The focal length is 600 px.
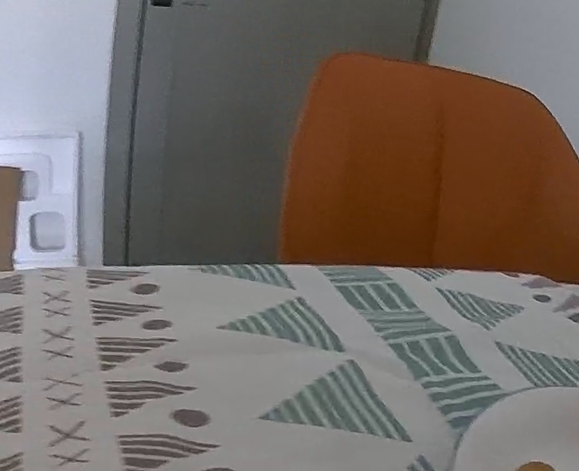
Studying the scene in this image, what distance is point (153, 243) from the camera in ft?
5.483

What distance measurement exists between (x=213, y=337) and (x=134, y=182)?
1.313 m

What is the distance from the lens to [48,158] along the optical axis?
1478 mm

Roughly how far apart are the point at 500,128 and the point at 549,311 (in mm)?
387

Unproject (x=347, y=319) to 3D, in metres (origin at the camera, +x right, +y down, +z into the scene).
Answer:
(0.039, 0.056, 0.394)

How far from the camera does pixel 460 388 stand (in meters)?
0.339

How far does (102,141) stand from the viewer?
152.8 centimetres

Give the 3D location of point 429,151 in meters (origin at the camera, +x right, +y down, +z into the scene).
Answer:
(0.180, -0.114, 0.756)

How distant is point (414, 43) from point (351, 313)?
4.762 ft

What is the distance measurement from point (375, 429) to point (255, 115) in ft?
4.620

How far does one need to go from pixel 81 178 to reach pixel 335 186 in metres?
1.083

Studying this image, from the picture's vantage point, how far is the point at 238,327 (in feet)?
1.203

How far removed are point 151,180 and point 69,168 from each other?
230 millimetres

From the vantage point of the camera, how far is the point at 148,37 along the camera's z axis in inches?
57.25

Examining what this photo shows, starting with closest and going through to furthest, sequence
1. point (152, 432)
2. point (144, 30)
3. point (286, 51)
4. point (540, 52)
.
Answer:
point (152, 432)
point (540, 52)
point (144, 30)
point (286, 51)

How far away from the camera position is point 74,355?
12.54 inches

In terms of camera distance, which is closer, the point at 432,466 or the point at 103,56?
the point at 432,466

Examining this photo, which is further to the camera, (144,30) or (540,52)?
(144,30)

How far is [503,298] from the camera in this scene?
473 mm

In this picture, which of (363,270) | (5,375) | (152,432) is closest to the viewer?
(152,432)

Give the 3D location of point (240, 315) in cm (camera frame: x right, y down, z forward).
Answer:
(-3.2, 5.2, 38.3)

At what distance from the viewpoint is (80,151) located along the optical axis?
1.514m
